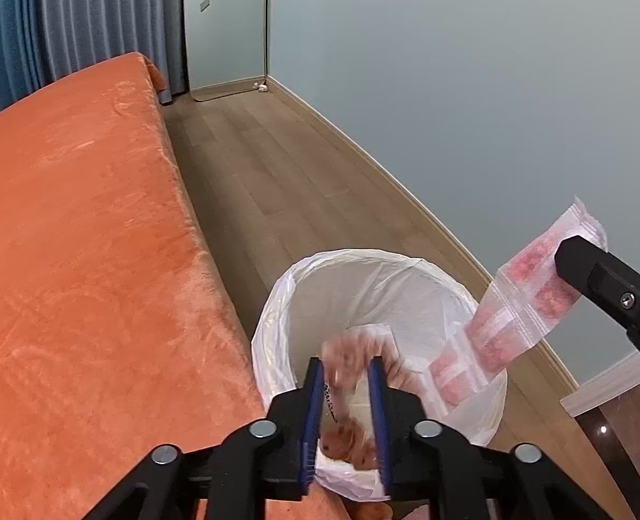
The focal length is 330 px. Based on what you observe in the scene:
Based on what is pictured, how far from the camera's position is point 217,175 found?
1.25m

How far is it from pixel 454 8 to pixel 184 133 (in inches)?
51.20

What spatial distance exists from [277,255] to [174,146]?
83.9 cm

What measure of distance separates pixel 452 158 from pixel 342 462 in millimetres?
960

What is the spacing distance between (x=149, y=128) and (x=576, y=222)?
72.9 centimetres

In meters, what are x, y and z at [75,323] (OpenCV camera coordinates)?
(-0.292, 0.068, 0.304)

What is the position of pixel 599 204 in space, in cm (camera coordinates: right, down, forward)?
(66.4, -15.0, 56.8)

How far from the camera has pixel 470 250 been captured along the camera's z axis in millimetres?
1018

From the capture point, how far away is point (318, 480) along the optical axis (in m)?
0.26

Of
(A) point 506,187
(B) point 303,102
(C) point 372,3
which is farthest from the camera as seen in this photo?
(B) point 303,102

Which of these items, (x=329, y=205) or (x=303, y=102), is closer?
(x=329, y=205)

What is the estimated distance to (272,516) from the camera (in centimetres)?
21.2

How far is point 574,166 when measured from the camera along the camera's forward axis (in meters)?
0.60

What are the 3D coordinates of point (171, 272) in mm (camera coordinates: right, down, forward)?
(-180, 12, 367)

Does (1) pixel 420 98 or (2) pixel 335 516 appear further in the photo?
(1) pixel 420 98

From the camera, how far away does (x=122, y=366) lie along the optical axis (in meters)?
0.28

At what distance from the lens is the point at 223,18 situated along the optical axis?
1.47 meters

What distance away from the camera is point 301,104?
160.0cm

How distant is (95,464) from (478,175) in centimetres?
106.5

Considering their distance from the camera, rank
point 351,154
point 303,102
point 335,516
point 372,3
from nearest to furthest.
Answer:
1. point 335,516
2. point 372,3
3. point 351,154
4. point 303,102

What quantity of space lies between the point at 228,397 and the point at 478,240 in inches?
36.73

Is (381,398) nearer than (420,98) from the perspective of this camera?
Yes

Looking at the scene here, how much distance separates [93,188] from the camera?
45.0 centimetres
